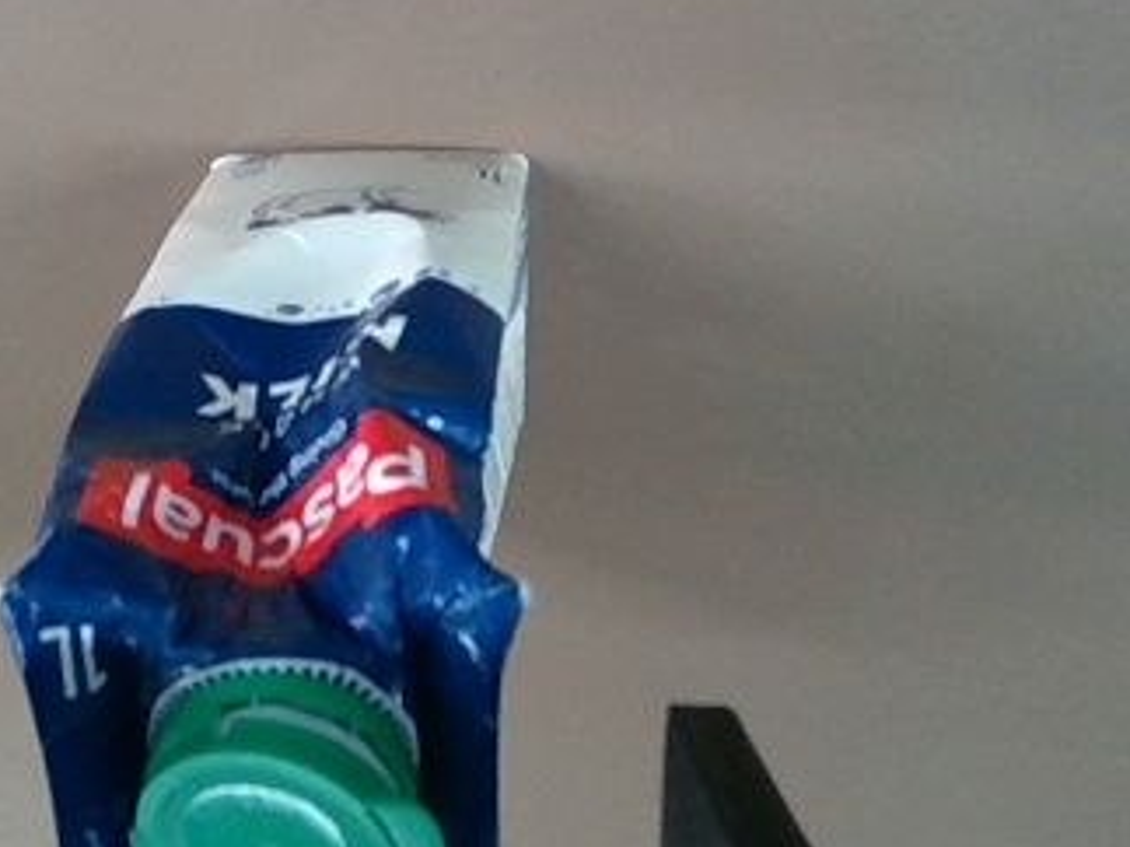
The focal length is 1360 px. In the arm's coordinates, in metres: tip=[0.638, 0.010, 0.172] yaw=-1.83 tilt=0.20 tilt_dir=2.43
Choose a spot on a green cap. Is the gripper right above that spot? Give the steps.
Green cap: at (285, 831)
Spot straight below the gripper: (279, 736)
Offset right in the image ≈ 0.005 m
Offset up in the image ≈ 0.006 m (as if seen from straight overhead; perspective puts the point's pixel below the landing spot)
Image right, in the arm's axes = (cos(yaw), sin(yaw)) = (cos(-1.83), sin(-1.83)) = (-0.256, -0.967)
Image up, in the arm's axes = (-sin(yaw), cos(yaw)) = (0.967, -0.256)
Move = offset right × image right + offset up × image up = 0.005 × (-0.256, -0.967) + 0.006 × (0.967, -0.256) = (0.005, -0.006) m
Target = tip + move = (0.638, 0.010) + (0.005, -0.006) = (0.643, 0.004) m
Distance to move = √(0.005² + (-0.006)²) = 0.008 m
Lined up (within 0.02 m)? 0.008 < 0.02, so yes
